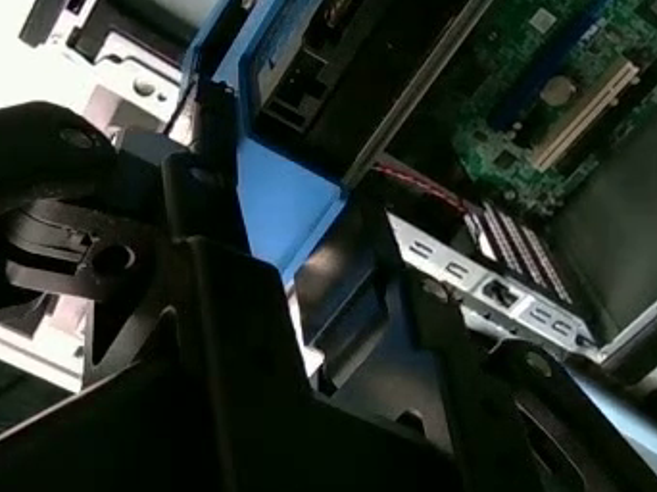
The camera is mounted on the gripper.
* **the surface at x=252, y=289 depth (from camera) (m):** 0.092
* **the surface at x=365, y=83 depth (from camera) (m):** 0.140
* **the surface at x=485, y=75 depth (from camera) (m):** 0.491
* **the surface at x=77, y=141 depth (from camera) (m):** 0.103
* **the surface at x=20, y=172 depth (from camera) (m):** 0.091
